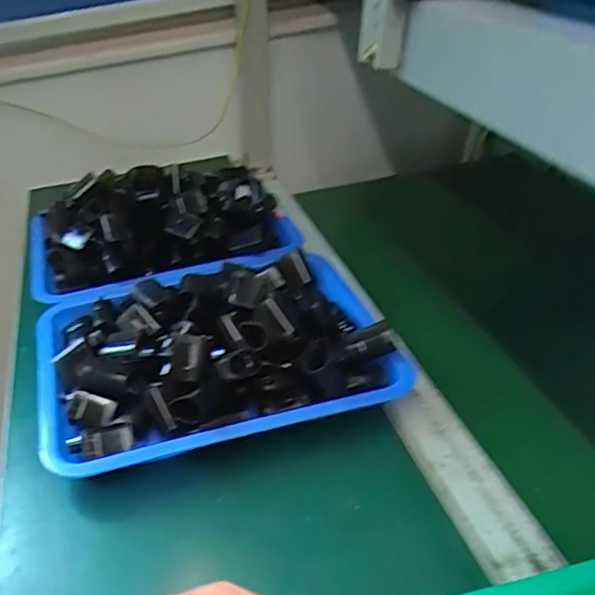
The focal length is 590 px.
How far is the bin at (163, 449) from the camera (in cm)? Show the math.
Endpoints: (38, 452), (412, 358)
Real size: about 37.8 cm
Size in pixels = sqrt((412 - 38)^2 + (452 - 358)^2) = 386 px
Depth = focal length * real size / size in pixels = 590 * 37.8 / 386 = 57.8 cm
